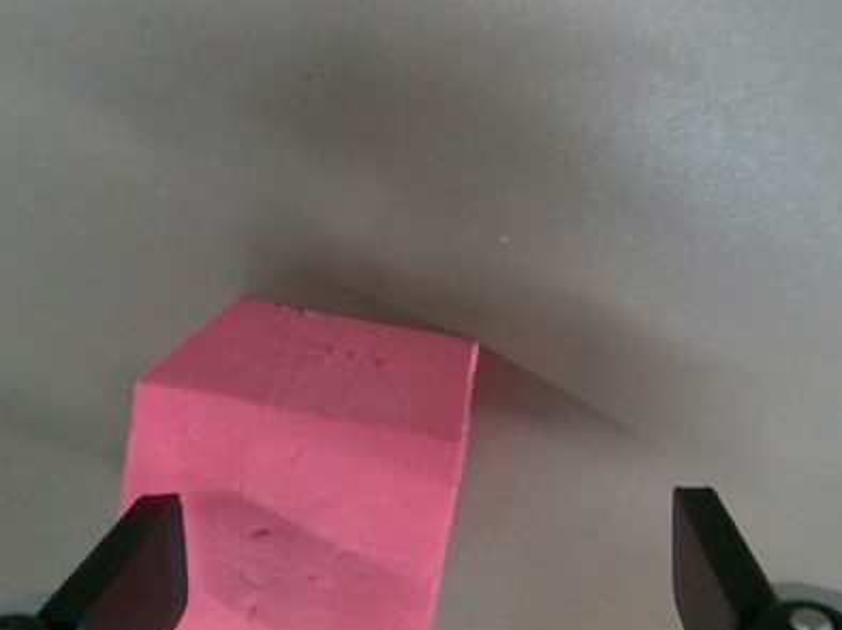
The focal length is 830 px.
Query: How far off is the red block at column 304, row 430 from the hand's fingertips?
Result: 34 millimetres
